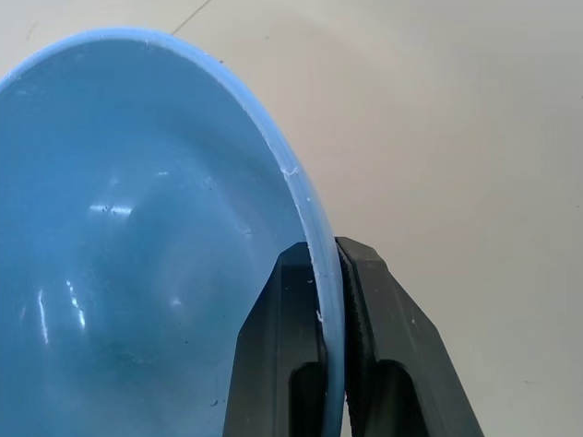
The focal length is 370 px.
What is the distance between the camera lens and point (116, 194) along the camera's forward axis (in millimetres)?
139

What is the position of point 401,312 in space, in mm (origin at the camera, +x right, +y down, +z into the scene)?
(19, 17, 63)

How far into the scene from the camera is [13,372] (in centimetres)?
13.6

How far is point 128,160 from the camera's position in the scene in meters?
0.130

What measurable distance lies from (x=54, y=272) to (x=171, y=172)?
67mm

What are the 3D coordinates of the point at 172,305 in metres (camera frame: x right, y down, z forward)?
(-0.044, 0.032, 0.133)

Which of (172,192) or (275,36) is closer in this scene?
(172,192)

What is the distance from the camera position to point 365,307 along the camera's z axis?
6.3cm

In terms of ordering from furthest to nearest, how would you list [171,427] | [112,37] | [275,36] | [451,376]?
1. [275,36]
2. [171,427]
3. [112,37]
4. [451,376]

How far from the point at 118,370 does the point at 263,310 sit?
0.103 metres

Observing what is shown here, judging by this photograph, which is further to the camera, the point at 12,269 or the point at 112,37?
the point at 12,269

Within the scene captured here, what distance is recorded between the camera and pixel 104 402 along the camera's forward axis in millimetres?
135

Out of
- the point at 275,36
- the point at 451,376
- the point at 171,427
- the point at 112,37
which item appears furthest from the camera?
the point at 275,36

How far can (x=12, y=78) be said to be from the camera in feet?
0.332

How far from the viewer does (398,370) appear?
0.187 feet

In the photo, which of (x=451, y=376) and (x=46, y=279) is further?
(x=46, y=279)

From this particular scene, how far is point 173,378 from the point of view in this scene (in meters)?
0.131

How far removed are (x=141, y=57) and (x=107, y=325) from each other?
4.14 inches

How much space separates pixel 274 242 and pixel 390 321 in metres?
0.057

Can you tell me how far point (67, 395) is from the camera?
136mm

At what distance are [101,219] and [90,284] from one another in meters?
0.027

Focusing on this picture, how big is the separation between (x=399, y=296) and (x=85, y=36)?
9.3 centimetres

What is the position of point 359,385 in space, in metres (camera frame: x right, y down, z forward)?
(0.011, 0.028, 0.060)
